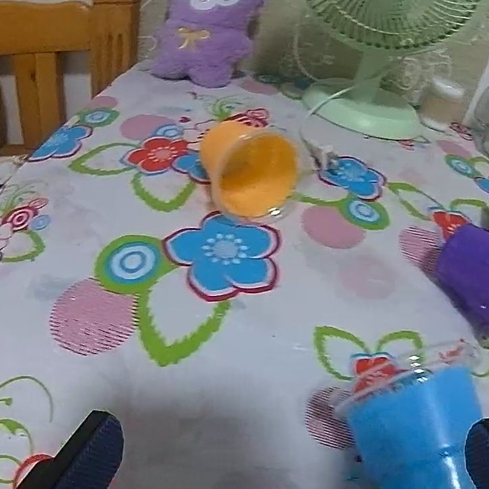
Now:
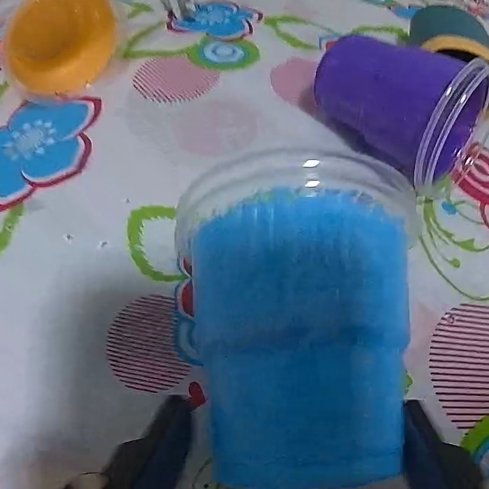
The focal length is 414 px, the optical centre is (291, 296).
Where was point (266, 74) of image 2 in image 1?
[396, 237]
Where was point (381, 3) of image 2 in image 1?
[469, 174]
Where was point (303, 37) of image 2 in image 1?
[417, 206]
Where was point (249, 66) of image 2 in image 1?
[383, 228]
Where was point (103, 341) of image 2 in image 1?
[302, 412]
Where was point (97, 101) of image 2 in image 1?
[275, 231]
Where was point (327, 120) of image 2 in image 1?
[440, 283]
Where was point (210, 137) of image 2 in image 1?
[363, 283]
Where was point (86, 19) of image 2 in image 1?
[270, 160]
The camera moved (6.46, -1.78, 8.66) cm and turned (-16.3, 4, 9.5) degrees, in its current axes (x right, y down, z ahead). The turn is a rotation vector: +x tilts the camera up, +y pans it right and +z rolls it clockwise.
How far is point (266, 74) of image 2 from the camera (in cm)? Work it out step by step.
Same point in image 1: (396, 237)
Lens distortion: too large to triangulate
Depth ≈ 23.3 cm
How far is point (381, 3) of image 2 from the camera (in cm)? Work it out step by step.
Same point in image 1: (469, 174)
Lens distortion: too large to triangulate
Depth ≈ 33.6 cm
